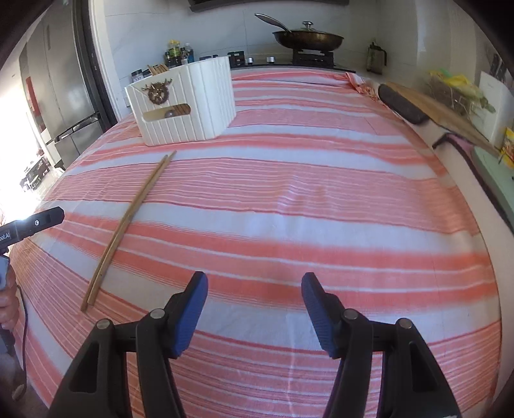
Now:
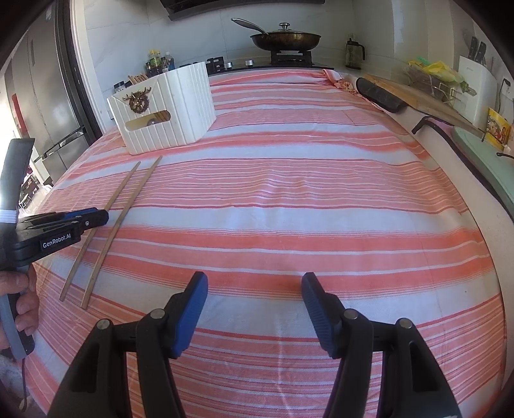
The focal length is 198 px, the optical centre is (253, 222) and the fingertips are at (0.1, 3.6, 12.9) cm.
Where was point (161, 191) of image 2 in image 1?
[177, 188]
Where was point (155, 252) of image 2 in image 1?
[169, 252]
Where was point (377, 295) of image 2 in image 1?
[388, 313]
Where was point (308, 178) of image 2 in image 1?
[329, 187]
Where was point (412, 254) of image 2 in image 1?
[423, 274]
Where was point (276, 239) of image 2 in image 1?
[295, 249]
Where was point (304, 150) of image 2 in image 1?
[326, 157]
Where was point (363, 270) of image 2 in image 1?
[376, 287]
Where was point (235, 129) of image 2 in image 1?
[256, 128]
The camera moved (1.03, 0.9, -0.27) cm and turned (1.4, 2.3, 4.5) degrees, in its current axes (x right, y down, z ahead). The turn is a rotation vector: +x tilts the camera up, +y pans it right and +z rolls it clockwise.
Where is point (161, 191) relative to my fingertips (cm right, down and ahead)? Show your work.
Match in image 1: (177, 188)
Lens distortion: small
Without the rotation = (177, 188) rotated by (-1.4, -2.3, -4.5) degrees = (166, 199)
Parallax in y = 199 - 191 = 8 px, too small to triangulate
Depth by eye ≈ 20.8 cm
Right of the camera ≈ -10.6 cm
Down from the camera ≈ -3.6 cm
Offset = (right, down, depth) - fingertips = (-10.6, -3.6, 20.8) - (0.1, 3.6, 12.9) = (-10.7, -7.2, 7.9) cm
Between the fingers? no
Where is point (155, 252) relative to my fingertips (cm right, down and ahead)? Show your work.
Match in image 1: (169, 252)
Lens distortion: small
Without the rotation = (169, 252) rotated by (-1.4, -2.3, -4.5) degrees = (162, 265)
Parallax in y = 265 - 252 = 13 px
Pixels from centre = 265 - 222 = 43 px
Depth = (focal length × move down - pixels from centre × move ahead) / parallax = (198 × 0.9 - 43 × (-0.27)) / 13 = (178.2 - (-11.61)) / 13 = 189.81 / 13 = 14.6 cm
Right of the camera ≈ -8.0 cm
Down from the camera ≈ 2.5 cm
Offset = (right, down, depth) - fingertips = (-8.0, 2.5, 14.6) - (0.1, 3.6, 12.9) = (-8.1, -1.1, 1.7) cm
Between the fingers? no
